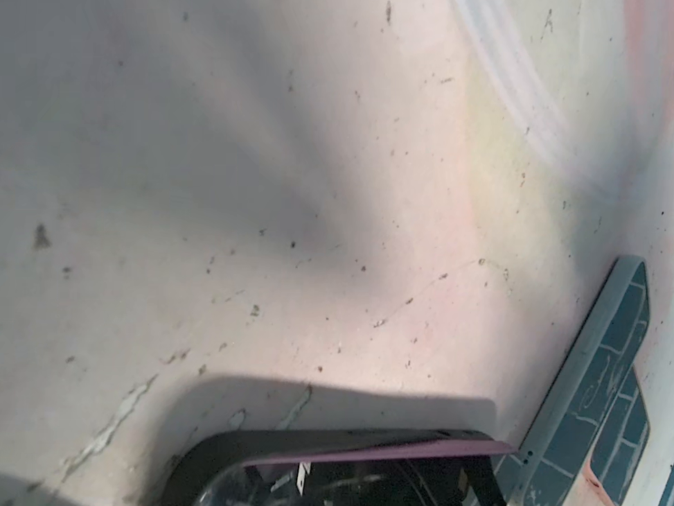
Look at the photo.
Looking at this photo, what's the depth of the point at [87, 465] in cm?

8.3 cm

Say which is nearer to the lens: the point at [456, 236] or the point at [5, 212].

The point at [5, 212]

Estimate the camera's range to the point at [381, 64]. In cm, please.

11.5 cm

Estimate the distance between the camera and the point at [356, 357]. In cm, please.

12.9 cm

